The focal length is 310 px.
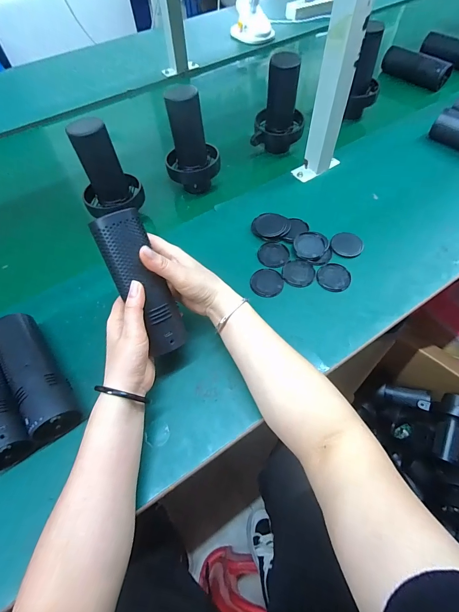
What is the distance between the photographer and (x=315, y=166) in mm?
593

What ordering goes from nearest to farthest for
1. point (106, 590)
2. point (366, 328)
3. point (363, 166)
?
point (106, 590)
point (366, 328)
point (363, 166)

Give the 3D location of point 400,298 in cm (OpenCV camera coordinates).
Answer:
(25.2, -1.2, 46.2)

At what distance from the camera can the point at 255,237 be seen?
52.3 centimetres

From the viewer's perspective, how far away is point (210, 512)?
938mm

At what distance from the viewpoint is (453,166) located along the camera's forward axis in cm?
61.2

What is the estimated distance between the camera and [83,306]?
0.475 meters

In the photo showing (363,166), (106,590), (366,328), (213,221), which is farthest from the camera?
(363,166)

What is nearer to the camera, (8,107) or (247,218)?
(247,218)

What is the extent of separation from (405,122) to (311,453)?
763mm

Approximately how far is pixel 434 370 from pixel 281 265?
598 millimetres

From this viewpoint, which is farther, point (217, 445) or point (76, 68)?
point (76, 68)

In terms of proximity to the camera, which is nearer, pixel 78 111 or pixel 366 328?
pixel 366 328

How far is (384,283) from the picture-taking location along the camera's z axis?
19.05 inches

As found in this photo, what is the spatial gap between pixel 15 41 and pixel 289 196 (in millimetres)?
1552

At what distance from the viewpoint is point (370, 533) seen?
0.775 feet

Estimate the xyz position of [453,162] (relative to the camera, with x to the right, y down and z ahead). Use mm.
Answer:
(442, -283, 617)

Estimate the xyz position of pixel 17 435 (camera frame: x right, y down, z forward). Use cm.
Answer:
(-22.8, 13.9, 33.6)

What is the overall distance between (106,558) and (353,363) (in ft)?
2.013

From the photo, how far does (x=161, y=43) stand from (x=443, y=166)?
2.691 ft

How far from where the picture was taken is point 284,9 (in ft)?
3.289

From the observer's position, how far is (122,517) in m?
0.299

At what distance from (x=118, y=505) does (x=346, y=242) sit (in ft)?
1.532
